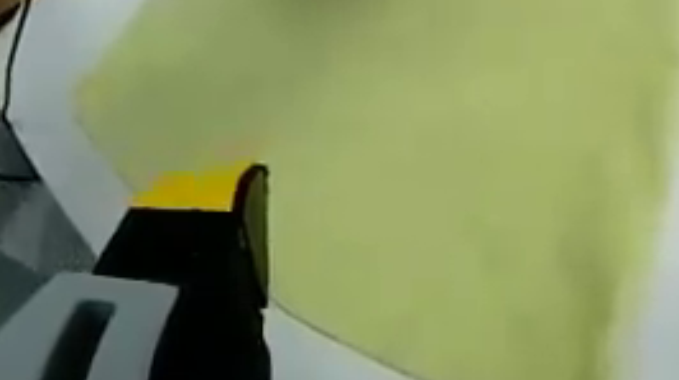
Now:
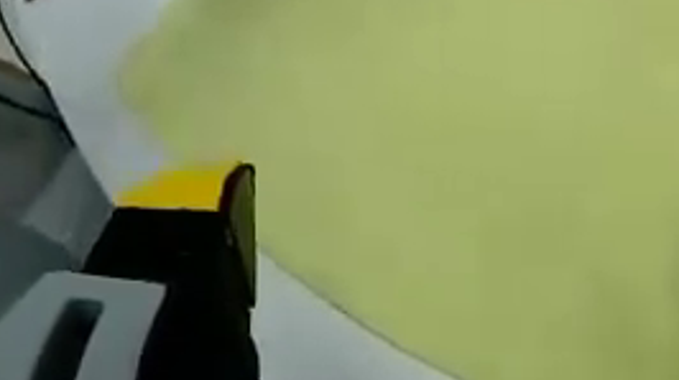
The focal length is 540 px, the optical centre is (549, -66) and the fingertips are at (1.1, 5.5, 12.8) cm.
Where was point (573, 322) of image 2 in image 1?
[471, 304]
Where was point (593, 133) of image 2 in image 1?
[480, 131]
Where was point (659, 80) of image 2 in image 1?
[537, 80]
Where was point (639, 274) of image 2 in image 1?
[525, 257]
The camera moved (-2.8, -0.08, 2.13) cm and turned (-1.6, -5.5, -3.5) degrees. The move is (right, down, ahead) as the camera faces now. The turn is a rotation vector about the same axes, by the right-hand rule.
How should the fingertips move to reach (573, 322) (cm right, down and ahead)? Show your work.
Match in image 1: (471, 304)
Lens distortion: too large to triangulate
Depth by eye: about 13.5 cm
Right of the camera: about 0.7 cm
Down from the camera: about 12.0 cm
From the fingertips = (right, down, depth) - fingertips = (0.7, 12.0, 13.5) - (1.1, 5.5, 12.8) = (-0.4, 6.5, 0.7) cm
Is that point where the fingertips would close? no
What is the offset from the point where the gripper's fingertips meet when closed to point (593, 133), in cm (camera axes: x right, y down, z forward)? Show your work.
Match in image 1: (480, 131)
Lens distortion: too large to triangulate
Depth by eye: about 18.3 cm
Right of the camera: about 1.6 cm
Down from the camera: about 7.1 cm
From the fingertips = (right, down, depth) - fingertips = (1.6, 7.1, 18.3) - (1.1, 5.5, 12.8) = (0.5, 1.6, 5.5) cm
Is that point where the fingertips would close? no
